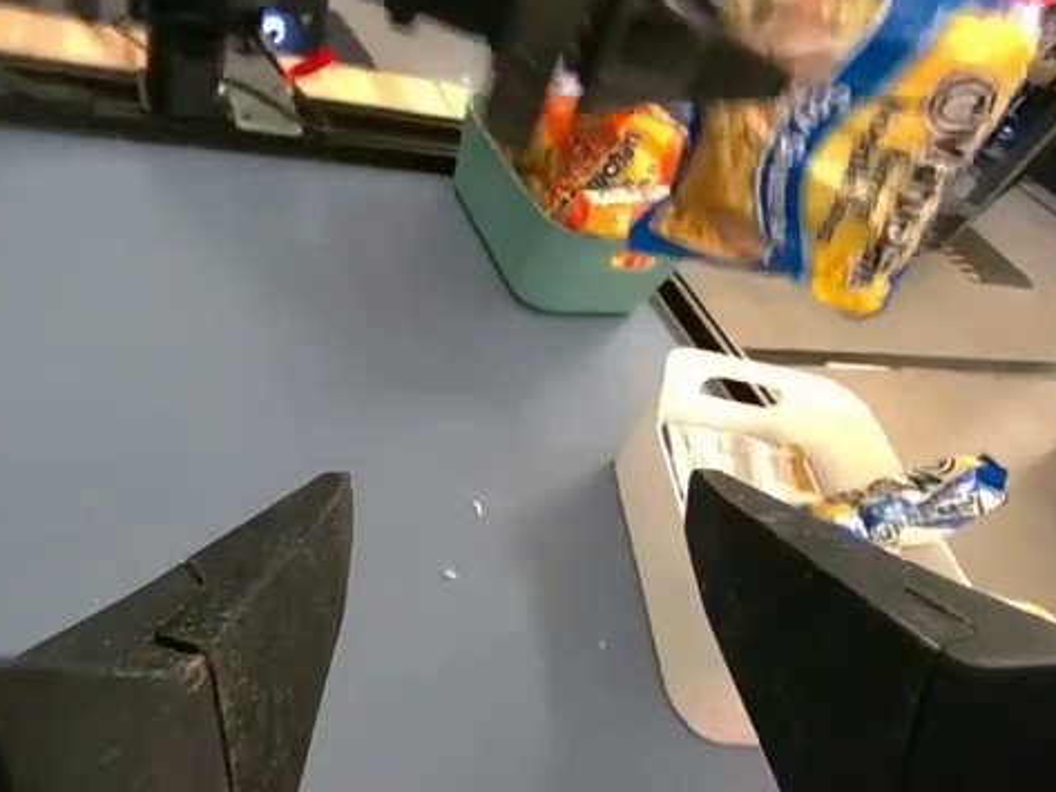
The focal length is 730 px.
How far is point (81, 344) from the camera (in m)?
0.383
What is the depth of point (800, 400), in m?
0.442
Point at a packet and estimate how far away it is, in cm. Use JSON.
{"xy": [916, 505], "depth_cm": 30.3}
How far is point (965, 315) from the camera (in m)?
2.960
